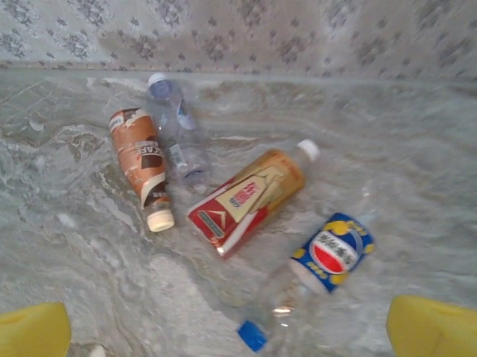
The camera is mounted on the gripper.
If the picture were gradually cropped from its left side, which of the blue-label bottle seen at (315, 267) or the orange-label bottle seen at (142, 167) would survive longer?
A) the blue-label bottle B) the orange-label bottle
A

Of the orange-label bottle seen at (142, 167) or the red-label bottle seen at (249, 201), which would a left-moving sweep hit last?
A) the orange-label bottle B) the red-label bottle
A

